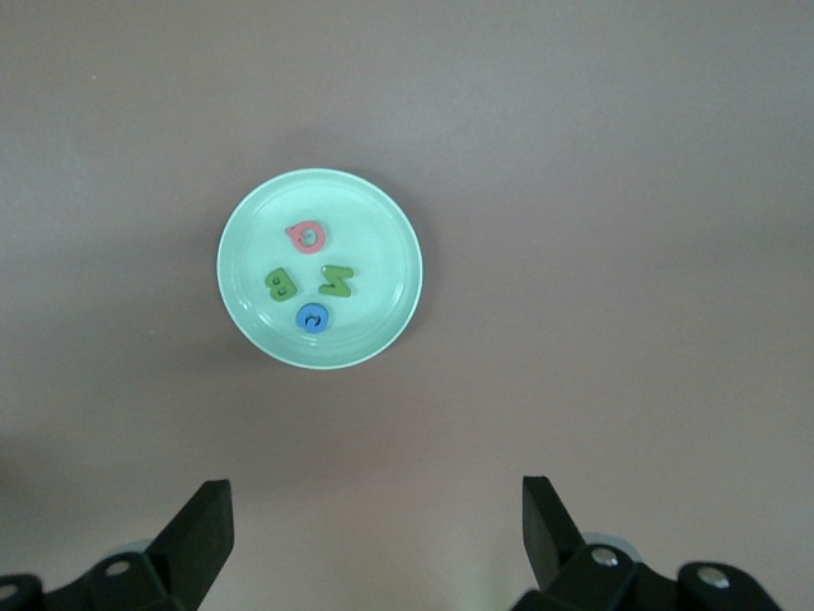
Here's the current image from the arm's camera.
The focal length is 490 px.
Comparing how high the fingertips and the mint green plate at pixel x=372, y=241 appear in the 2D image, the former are lower.
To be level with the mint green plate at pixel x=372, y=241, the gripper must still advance 342 mm.
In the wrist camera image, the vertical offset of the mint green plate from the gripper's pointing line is 87 mm up.
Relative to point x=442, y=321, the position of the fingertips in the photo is lower.
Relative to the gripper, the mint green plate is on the left.
